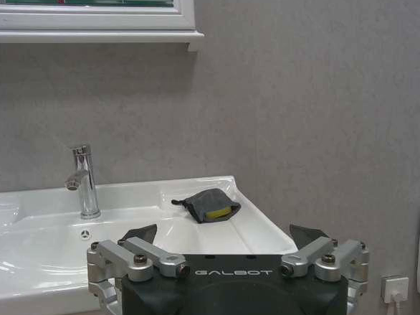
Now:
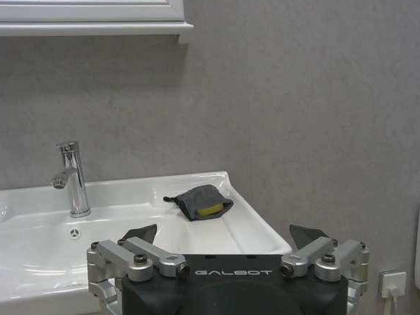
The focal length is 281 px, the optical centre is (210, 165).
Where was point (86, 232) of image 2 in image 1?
[96, 234]
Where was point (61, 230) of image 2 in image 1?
[73, 231]
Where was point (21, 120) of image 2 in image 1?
[35, 124]
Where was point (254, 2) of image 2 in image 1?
[262, 12]
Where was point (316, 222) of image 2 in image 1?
[320, 227]
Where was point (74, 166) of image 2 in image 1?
[86, 169]
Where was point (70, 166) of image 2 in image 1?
[82, 169]
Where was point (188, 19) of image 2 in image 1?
[199, 28]
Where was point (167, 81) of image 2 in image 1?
[176, 87]
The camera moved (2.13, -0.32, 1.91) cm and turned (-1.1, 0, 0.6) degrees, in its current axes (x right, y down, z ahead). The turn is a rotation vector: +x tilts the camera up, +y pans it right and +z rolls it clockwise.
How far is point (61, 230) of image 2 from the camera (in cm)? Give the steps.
In image 1: (73, 231)
Lens distortion: small
With the camera's turn undone = (73, 231) rotated by (1.1, 0, -0.6) degrees = (74, 227)
Shift in x = 74 - 61 = 13 px
Pixels from centre = 74 - 210 = -136 px
Depth = (focal length × move right - pixels from centre × move ahead) / shift = (281 × 2.13 - (-136) × 1.91) / 13 = (598.53 - (-259.76)) / 13 = 858.29 / 13 = 66.0 cm
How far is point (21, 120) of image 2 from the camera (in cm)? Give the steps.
In image 1: (35, 124)
Lens distortion: small
With the camera's turn undone = (35, 124) rotated by (1.1, 0, -0.6) degrees = (34, 120)
Shift in x = 34 - 21 = 13 px
Pixels from centre = 34 - 210 = -176 px
Depth = (focal length × move right - pixels from centre × move ahead) / shift = (281 × 2.13 - (-176) × 1.91) / 13 = (598.53 - (-336.16)) / 13 = 934.69 / 13 = 71.9 cm
